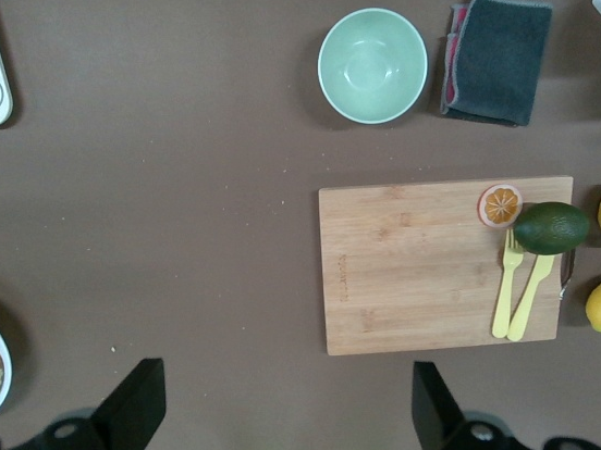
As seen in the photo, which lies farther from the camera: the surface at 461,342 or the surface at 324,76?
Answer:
The surface at 461,342
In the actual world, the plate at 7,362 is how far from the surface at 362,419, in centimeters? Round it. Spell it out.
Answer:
Fifty centimetres
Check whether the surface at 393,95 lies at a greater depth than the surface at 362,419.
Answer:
No
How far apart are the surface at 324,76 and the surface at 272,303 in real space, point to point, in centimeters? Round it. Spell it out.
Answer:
Thirty-one centimetres
